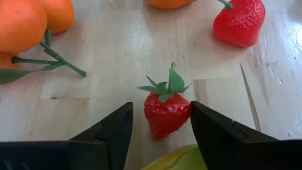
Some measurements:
Q1. Of pixel [44, 16] and pixel [284, 56], is the latter farther from the camera? (yes/no)
A1. Yes

Q2. What's the straight distance from pixel [113, 124] over to the green leafy cap at pixel [175, 82] in inches? Just the number.
A2. 2.1

Q3. What's the range from the camera to pixel [113, 124] in inches? Just the number.
A3. 2.8

Q4. Find the distance between the green leafy cap at pixel [175, 82] and the camera. Report lengths in inches. Just the number.
A4. 4.2

Q5. how far between pixel [24, 8] and pixel [183, 155]
Report lengths in inches. Just the number.
A5. 5.2

